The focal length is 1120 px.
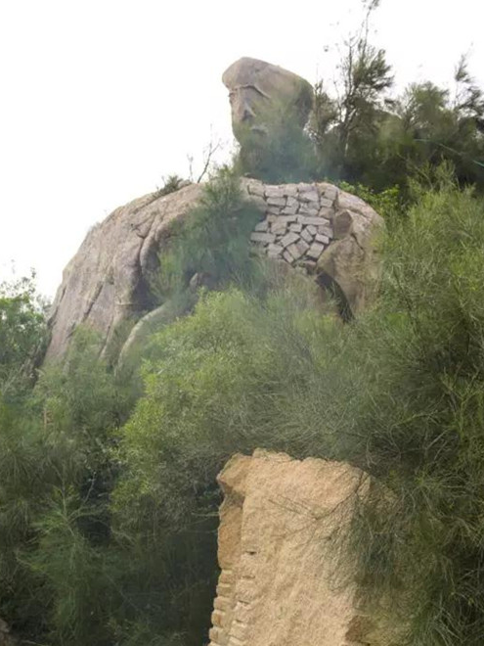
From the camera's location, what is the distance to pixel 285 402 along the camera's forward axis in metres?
12.3

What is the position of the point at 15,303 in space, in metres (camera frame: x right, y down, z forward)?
(-5.35, -0.45, 26.36)

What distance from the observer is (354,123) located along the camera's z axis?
25.8 meters

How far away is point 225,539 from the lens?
1228 centimetres

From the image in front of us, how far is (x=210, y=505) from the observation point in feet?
48.4

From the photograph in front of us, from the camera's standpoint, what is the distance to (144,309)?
74.7 feet

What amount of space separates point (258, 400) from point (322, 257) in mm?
8519

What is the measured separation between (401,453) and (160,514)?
19.7 feet

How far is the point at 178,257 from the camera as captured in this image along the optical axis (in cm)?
2156

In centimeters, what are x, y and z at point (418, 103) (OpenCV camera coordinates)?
(407, -508, 2599)

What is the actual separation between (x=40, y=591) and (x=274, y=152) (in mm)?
11446

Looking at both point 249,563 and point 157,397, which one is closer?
point 249,563

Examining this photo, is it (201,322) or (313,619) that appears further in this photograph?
(201,322)

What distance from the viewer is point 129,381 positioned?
1886 centimetres

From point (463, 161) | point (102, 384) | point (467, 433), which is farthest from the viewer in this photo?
point (463, 161)

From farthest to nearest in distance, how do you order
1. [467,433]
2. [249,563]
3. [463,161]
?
[463,161], [249,563], [467,433]

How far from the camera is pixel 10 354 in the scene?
2485 centimetres

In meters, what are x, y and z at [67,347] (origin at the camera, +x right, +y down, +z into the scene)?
(-3.68, 0.53, 23.63)

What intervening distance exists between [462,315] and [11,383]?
12402 millimetres

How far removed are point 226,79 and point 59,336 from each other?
762cm

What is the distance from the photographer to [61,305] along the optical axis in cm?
2640

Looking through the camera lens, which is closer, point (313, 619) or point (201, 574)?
point (313, 619)

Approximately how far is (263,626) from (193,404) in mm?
4044
